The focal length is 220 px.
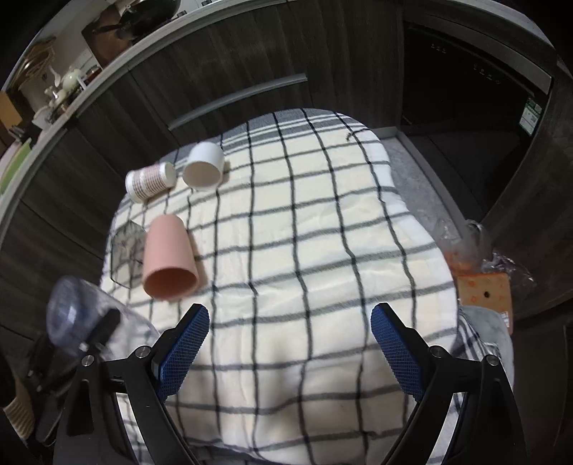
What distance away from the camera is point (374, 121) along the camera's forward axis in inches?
33.74

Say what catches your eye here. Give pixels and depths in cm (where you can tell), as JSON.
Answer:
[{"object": "pink cup", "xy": [168, 258], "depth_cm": 22.6}, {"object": "dark glass tumbler", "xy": [125, 250]}, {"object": "orange packet", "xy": [484, 290]}, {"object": "white cup", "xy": [203, 166], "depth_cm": 30.9}, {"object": "checked cloth", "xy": [322, 233], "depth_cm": 26.7}, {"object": "striped paper cup", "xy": [150, 181], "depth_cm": 35.0}]

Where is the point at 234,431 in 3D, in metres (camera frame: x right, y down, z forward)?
(-0.063, 0.209, 0.176)

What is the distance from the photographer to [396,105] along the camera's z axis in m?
0.768

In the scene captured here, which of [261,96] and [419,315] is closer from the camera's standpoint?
[419,315]

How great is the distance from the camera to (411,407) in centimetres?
15.2

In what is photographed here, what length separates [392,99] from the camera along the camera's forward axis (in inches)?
29.26

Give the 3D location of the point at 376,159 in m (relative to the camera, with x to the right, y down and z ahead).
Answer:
(0.133, -0.133, 0.303)

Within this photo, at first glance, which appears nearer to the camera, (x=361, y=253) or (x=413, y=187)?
(x=361, y=253)

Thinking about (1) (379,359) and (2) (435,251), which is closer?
(1) (379,359)

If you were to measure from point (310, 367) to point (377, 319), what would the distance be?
0.127 metres

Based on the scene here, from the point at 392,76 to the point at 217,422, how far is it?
1136 mm

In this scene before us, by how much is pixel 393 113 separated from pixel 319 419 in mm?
1112

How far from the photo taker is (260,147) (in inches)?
14.73

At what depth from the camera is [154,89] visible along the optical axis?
1.810ft

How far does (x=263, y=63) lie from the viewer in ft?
1.910

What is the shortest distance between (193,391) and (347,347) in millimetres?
190

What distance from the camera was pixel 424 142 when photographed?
70.7cm
